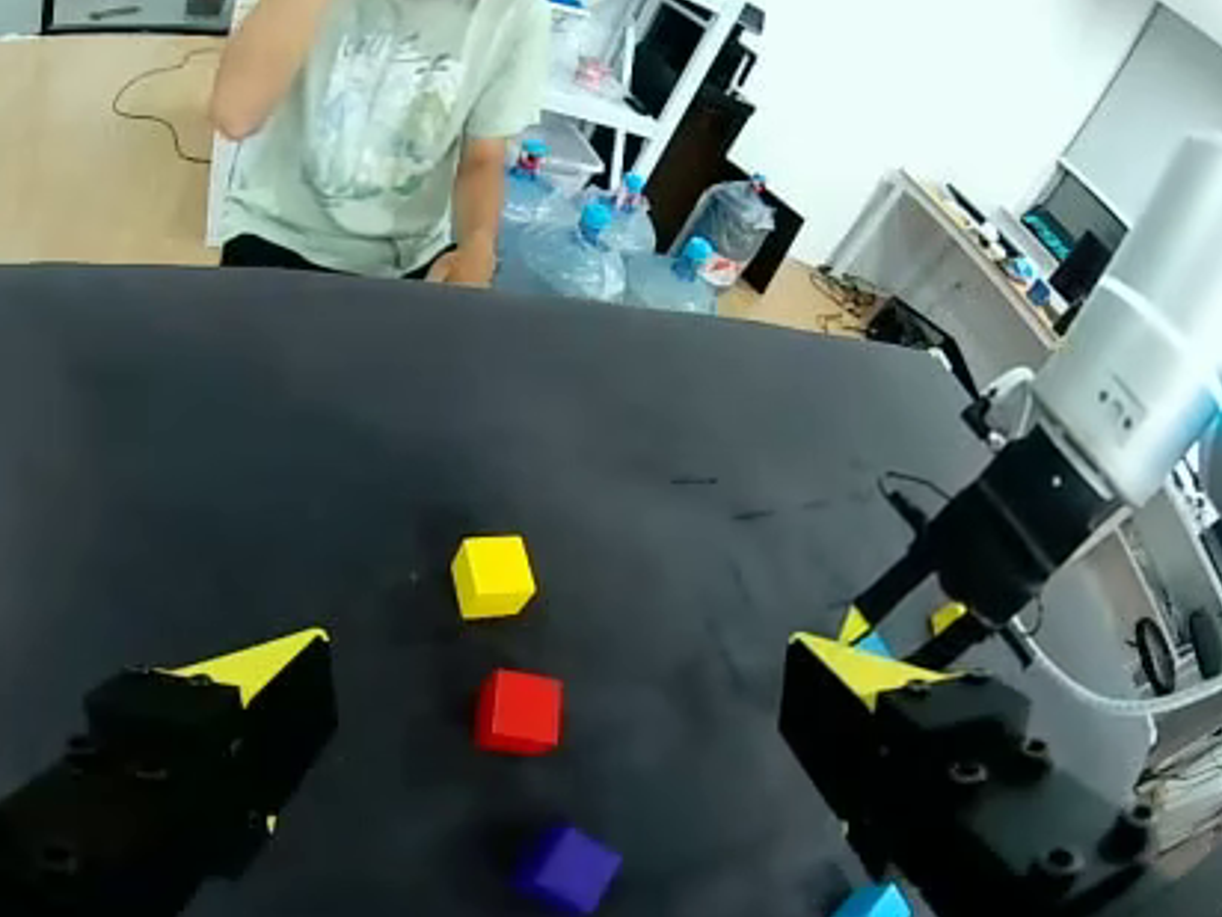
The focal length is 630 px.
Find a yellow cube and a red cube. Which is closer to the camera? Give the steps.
Yellow cube: at (490, 571), depth ≈ 28.5 cm
Red cube: at (517, 713), depth ≈ 24.4 cm
Comparison: 24.4 < 28.5
Answer: red cube
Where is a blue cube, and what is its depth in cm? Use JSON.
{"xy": [879, 903], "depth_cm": 22.2}
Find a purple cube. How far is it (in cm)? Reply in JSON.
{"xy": [570, 868], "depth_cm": 20.2}
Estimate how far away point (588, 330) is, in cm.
49.8
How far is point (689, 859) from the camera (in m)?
0.245
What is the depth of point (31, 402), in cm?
25.6
